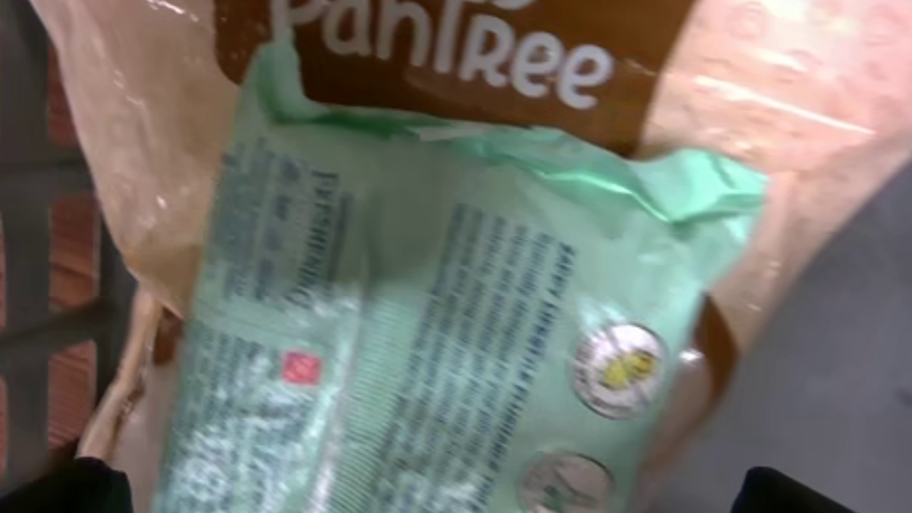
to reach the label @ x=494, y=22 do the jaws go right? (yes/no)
yes

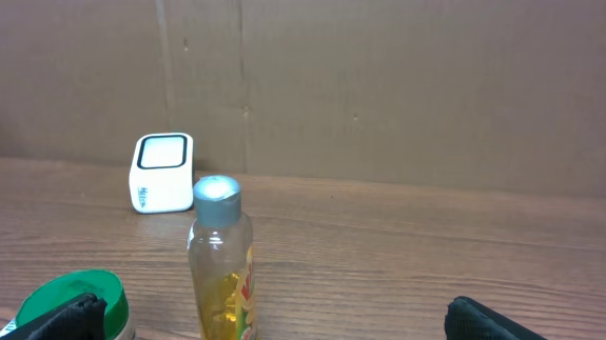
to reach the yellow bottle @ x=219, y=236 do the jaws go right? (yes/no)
no

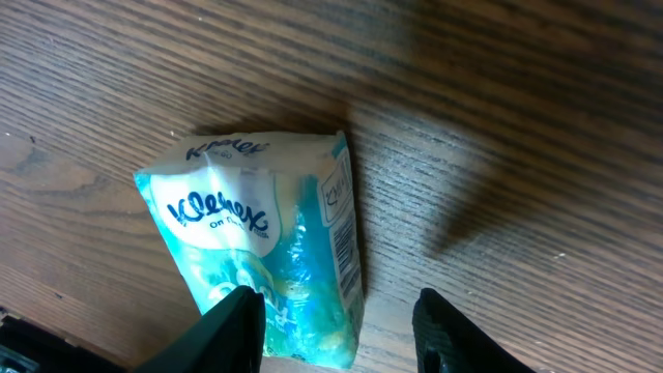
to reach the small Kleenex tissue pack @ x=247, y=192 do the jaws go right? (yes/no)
no

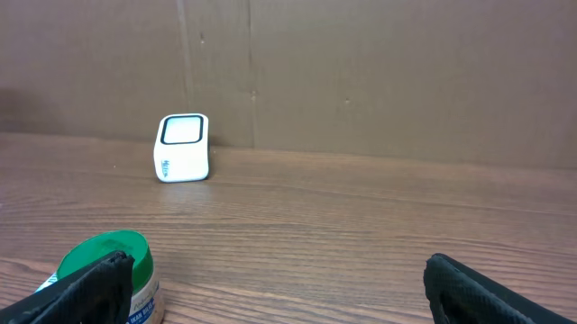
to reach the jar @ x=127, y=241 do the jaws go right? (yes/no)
no

